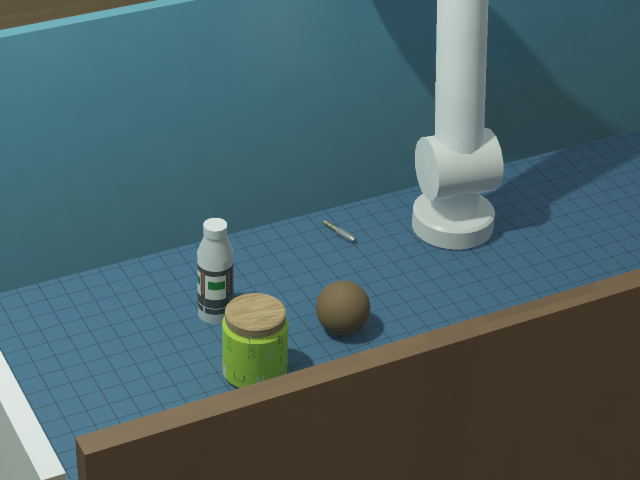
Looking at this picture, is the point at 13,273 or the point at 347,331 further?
the point at 13,273

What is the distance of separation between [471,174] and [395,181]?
1.261 ft

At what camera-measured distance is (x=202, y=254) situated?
2.009m

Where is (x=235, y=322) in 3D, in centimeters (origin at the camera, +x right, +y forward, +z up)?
(-10.2, 190.7, -9.9)

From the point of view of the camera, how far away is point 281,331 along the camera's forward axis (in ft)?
6.309

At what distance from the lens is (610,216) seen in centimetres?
229.9

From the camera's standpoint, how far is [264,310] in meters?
1.928

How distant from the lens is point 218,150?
233.7 cm

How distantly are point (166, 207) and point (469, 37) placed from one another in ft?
1.792

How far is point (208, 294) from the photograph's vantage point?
2.036m

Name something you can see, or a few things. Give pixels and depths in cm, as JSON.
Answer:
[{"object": "ball", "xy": [343, 307], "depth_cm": 200.6}, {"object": "jar", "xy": [254, 339], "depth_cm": 190.7}]

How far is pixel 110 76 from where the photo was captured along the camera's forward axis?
2182 millimetres

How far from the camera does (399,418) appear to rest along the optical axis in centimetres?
122.1

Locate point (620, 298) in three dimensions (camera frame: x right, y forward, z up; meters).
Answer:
(0.240, 1.267, -0.047)

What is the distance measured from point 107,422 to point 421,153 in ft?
1.960

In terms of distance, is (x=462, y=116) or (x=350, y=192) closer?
(x=462, y=116)

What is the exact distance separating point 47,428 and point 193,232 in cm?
57.9

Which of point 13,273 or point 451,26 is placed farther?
point 13,273
